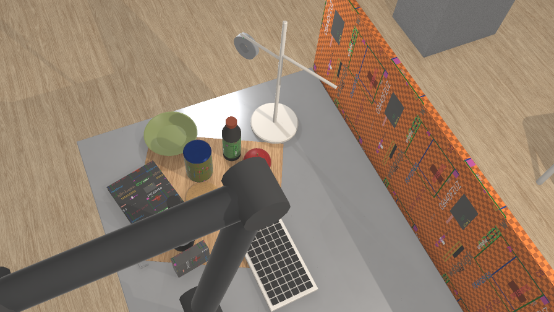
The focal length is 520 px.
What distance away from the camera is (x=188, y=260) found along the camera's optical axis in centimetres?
123.2

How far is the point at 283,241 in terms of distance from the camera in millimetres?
1334

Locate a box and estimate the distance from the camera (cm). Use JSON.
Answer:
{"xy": [190, 259], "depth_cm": 123.2}

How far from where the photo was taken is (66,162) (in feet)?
7.537

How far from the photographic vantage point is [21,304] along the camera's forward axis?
27.46 inches

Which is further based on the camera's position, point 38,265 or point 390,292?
point 390,292

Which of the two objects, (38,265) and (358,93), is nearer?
(38,265)

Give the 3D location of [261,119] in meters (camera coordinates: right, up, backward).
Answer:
(-0.045, 0.107, -1.530)

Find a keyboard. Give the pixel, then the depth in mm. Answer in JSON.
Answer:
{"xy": [279, 267], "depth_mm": 1301}

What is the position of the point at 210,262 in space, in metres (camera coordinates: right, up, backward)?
(-0.112, -0.178, -0.867)

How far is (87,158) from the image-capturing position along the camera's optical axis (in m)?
1.443

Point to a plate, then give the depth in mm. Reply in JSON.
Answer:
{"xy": [169, 133], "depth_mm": 1496}

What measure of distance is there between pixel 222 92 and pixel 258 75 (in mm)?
212

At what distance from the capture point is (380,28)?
285.1cm

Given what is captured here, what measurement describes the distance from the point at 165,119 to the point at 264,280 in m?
0.559

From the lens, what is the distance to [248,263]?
1.305m

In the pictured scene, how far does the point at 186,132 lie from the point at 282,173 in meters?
0.305

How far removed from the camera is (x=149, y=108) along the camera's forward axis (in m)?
2.476

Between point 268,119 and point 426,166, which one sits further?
point 268,119

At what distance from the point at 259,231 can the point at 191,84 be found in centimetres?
139.0

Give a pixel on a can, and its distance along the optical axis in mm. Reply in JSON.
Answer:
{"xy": [198, 160], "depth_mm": 1334}
